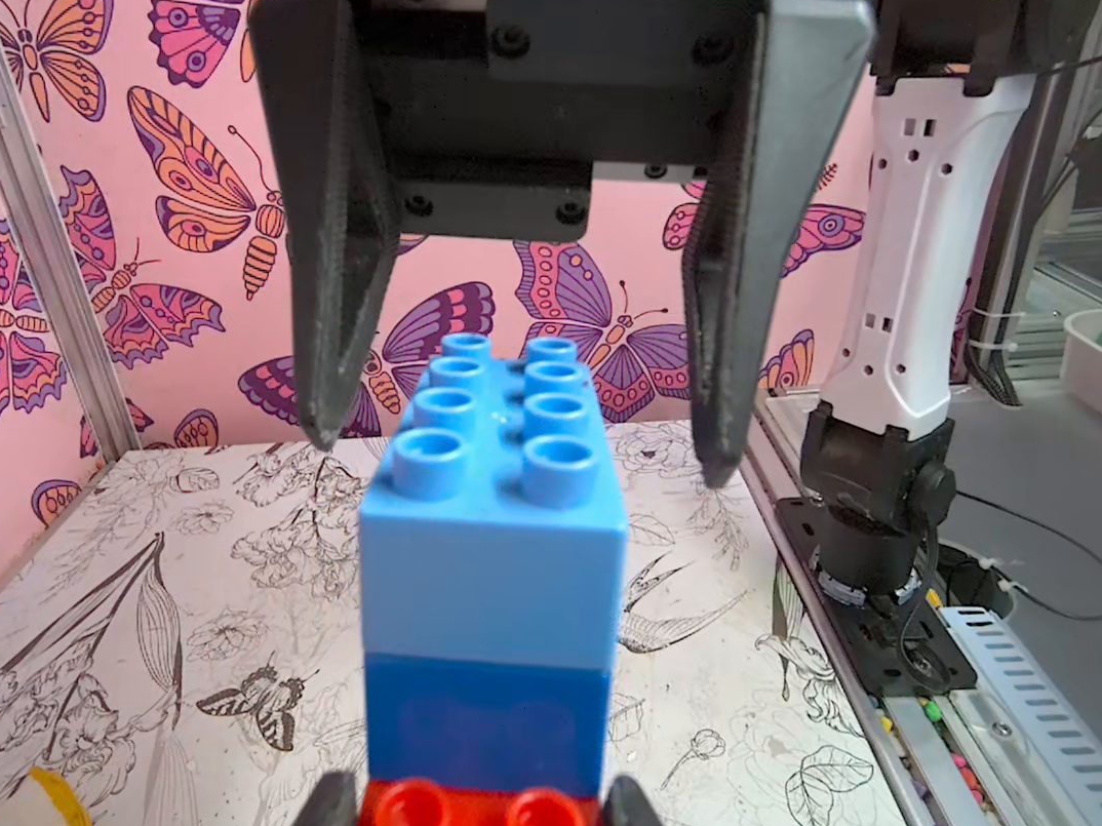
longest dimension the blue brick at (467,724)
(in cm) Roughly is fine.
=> 3cm
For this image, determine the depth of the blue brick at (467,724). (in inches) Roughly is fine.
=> 4in
